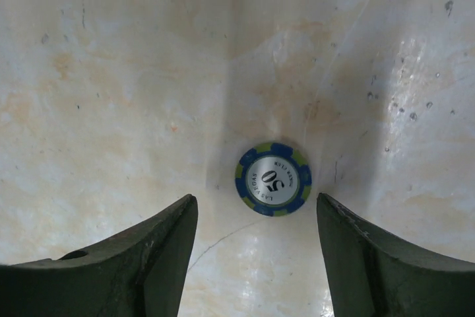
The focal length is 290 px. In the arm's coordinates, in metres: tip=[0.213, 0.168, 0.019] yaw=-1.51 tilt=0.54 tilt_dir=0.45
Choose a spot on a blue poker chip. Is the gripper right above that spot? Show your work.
Blue poker chip: pixel (273, 172)
Spot straight below the gripper: (260, 193)
Offset right in the picture ~ 0.007 m
Offset up in the picture ~ 0.014 m
Picture right, in the arm's axes = (cos(yaw), sin(yaw)) = (cos(-1.51), sin(-1.51)) = (0.061, -0.998)
Picture up, in the arm's axes = (-sin(yaw), cos(yaw)) = (0.998, 0.061)
Move = offset right * picture right + offset up * picture up = 0.007 * (0.061, -0.998) + 0.014 * (0.998, 0.061) = (0.014, -0.006) m
Target = tip + move = (0.213, 0.168) + (0.014, -0.006) = (0.227, 0.162) m
Length of the move = sqrt(0.014**2 + (-0.006)**2) = 0.015 m
Lined up (within 0.02 m)? 0.015 < 0.02, so yes
